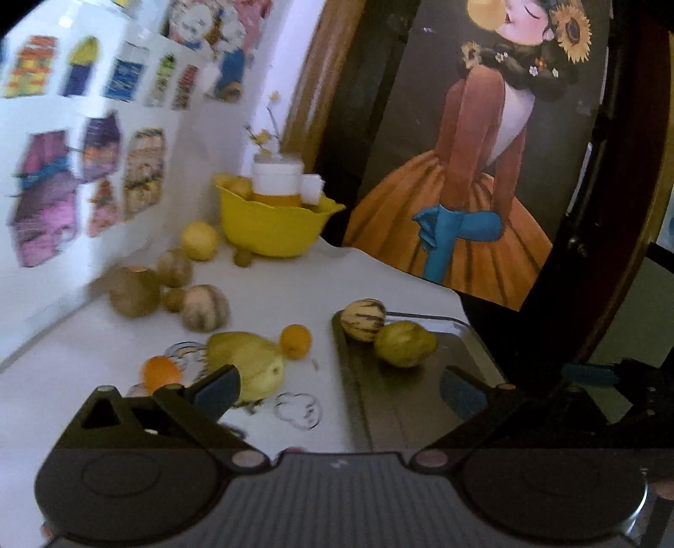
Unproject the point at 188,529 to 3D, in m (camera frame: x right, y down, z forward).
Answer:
(-0.024, 0.038, 0.035)

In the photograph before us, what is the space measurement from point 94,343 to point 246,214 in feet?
0.904

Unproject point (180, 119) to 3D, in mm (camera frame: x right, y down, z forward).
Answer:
(-204, -221, 316)

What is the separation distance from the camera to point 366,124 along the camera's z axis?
71.7cm

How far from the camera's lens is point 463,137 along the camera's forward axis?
0.697 metres

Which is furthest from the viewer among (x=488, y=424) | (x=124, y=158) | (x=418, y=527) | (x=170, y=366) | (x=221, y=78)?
(x=221, y=78)

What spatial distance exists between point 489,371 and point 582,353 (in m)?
0.596

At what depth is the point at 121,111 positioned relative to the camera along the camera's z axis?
21.0cm

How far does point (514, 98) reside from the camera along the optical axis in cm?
62.0

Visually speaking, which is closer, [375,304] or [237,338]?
[237,338]

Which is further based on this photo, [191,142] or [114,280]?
[191,142]

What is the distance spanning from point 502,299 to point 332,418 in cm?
81.2

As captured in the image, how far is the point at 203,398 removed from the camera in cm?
10.2

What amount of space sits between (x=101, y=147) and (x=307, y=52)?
45.3 cm

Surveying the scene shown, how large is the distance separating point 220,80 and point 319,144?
24.8cm

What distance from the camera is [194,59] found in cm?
27.3

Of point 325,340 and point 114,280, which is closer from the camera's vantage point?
point 114,280

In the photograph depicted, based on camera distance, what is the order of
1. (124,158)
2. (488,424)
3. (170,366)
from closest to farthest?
(488,424) → (170,366) → (124,158)

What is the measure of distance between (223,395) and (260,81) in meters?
0.589

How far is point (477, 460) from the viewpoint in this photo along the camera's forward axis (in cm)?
5.5

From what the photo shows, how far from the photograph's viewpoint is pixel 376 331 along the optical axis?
34.3 centimetres

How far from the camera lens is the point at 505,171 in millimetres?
716

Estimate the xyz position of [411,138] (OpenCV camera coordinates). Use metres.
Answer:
(0.186, -0.397, 0.719)
